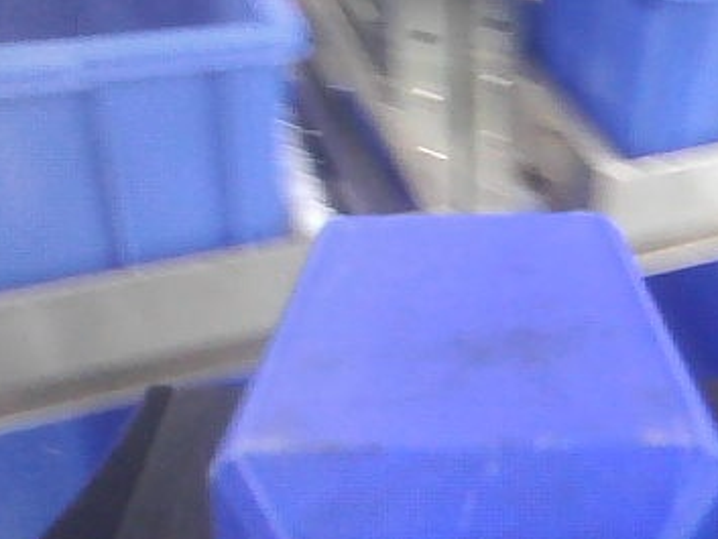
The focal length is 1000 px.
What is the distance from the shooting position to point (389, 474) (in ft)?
0.258

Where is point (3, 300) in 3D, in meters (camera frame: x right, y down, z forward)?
(-0.208, 0.016, 0.629)

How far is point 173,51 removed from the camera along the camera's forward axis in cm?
55.6

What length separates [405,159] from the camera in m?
0.739

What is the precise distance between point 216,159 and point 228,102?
4.0cm

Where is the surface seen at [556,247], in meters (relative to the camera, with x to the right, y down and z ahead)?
(0.022, -0.002, 0.109)

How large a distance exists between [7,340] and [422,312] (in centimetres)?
58.3

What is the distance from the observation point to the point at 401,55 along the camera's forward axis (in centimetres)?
73.4

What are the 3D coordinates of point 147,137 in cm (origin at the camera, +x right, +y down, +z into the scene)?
(-12.0, -7.6, 58.9)

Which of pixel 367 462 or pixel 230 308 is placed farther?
pixel 230 308

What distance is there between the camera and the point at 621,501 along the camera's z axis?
7.6 centimetres

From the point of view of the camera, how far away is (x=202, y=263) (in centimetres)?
65.0

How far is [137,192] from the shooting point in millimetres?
610

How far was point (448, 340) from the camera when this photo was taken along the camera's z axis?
9.4 centimetres

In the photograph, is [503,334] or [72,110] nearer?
[503,334]

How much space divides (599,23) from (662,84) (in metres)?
0.071

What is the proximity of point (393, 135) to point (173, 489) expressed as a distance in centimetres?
65.7

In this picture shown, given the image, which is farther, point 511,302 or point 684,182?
point 684,182

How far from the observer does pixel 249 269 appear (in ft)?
2.179

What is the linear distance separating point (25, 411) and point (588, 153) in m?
0.424

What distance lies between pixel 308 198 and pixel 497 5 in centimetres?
20.4

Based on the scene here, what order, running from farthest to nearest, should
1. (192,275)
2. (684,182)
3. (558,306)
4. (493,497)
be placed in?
(684,182) → (192,275) → (558,306) → (493,497)

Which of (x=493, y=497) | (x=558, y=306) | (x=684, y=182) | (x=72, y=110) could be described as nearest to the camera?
(x=493, y=497)
